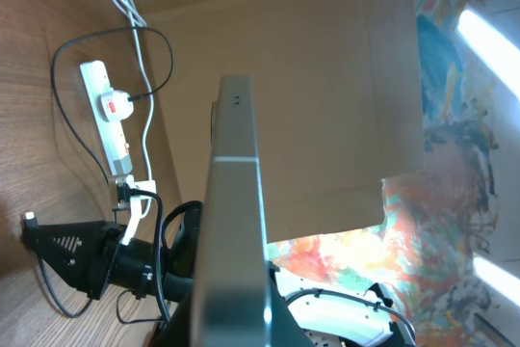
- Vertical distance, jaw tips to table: 25.3 centimetres.
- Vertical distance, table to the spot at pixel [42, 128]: 0.0 centimetres.
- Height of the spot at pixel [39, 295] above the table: 0.0 centimetres.
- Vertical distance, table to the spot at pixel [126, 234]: 11.0 centimetres.
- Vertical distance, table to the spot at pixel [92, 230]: 8.4 centimetres.
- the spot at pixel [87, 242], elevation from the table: 7.9 centimetres.
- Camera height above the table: 26.8 centimetres.
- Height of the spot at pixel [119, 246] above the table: 10.6 centimetres.
